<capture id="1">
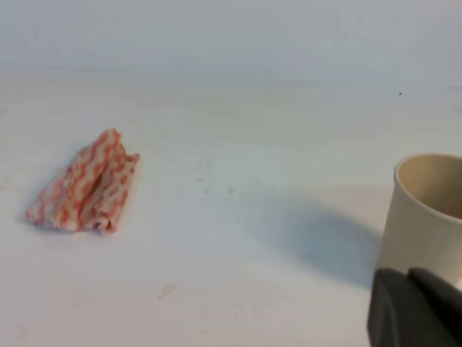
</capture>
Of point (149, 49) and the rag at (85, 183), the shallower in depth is the rag at (85, 183).
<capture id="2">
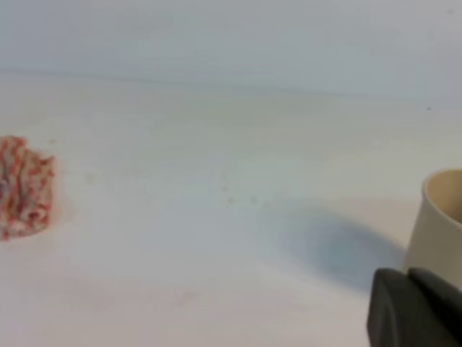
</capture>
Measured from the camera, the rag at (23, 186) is 0.36 metres away.
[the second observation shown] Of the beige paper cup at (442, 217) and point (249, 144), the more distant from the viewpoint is point (249, 144).
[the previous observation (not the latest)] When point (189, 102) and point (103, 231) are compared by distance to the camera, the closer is point (103, 231).
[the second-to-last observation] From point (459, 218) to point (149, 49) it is 0.41 metres.
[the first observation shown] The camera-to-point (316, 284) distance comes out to 0.32 metres.
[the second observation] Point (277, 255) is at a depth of 0.35 metres.
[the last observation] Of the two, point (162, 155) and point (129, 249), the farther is point (162, 155).
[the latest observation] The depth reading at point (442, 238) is 0.27 metres.
